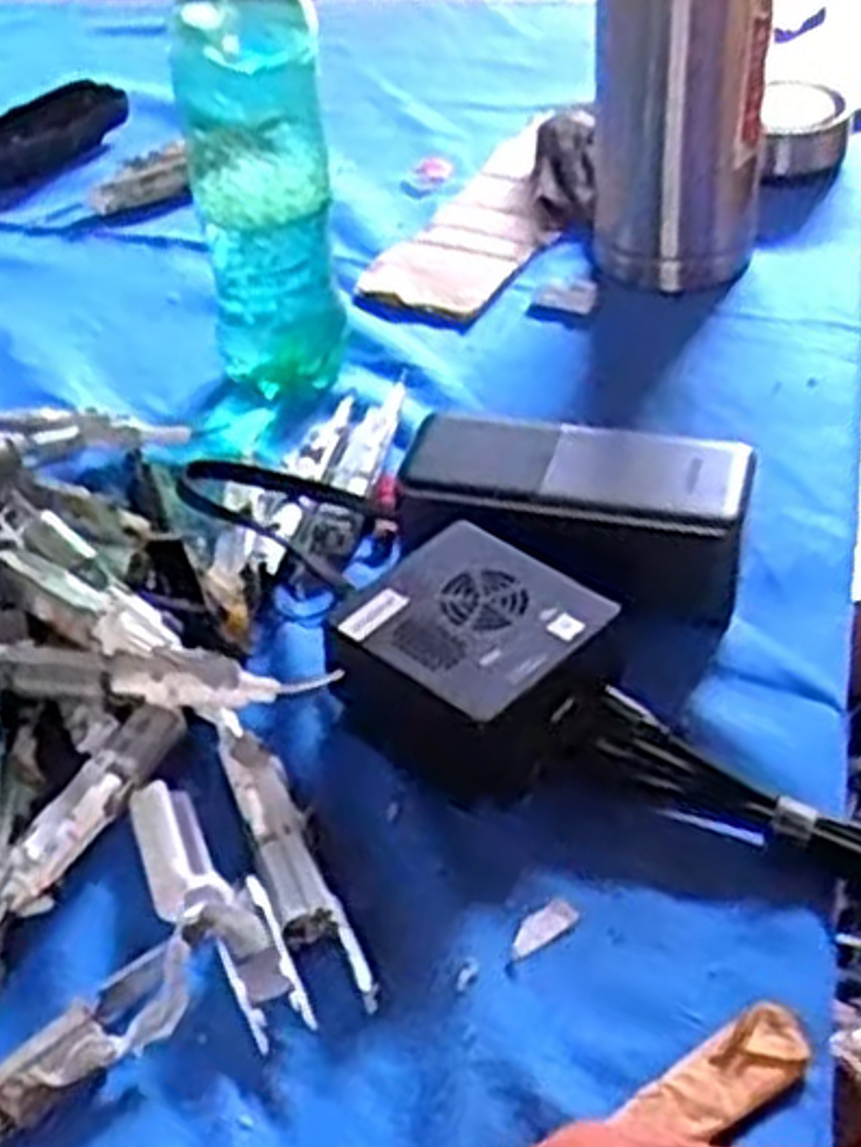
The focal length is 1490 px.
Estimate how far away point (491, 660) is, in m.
0.496
